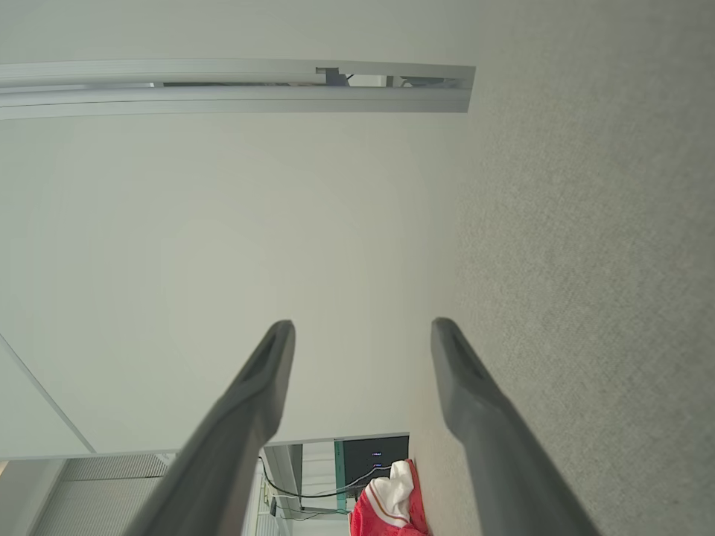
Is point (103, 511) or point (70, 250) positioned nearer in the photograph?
point (70, 250)

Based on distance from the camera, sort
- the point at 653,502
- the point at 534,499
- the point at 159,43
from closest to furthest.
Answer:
the point at 534,499
the point at 653,502
the point at 159,43

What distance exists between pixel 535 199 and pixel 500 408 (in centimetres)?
16.3

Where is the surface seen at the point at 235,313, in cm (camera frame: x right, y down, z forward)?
(-27.4, 10.3, 81.6)

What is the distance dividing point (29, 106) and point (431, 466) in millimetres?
805

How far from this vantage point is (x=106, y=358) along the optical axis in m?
0.86

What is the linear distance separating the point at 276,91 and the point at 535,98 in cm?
48.2

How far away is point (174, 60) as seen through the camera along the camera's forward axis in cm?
56.1

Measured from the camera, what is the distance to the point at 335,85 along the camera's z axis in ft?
1.96

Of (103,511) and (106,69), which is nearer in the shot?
(106,69)

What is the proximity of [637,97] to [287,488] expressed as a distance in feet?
4.84

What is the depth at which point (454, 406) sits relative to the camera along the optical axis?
8.3cm

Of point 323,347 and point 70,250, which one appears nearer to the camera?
point 70,250

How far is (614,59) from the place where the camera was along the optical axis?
14.9 cm

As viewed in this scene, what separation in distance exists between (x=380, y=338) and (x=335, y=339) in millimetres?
111

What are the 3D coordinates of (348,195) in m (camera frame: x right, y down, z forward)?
(-0.016, -0.133, 0.686)

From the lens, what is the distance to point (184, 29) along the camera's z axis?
0.54 meters

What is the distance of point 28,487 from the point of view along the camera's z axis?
2.06 meters

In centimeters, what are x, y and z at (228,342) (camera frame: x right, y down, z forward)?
(-30.8, 17.9, 86.0)

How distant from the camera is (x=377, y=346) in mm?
894

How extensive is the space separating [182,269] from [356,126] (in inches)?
17.57

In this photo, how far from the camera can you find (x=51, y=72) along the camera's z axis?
556 millimetres

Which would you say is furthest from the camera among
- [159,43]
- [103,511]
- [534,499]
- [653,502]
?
[103,511]
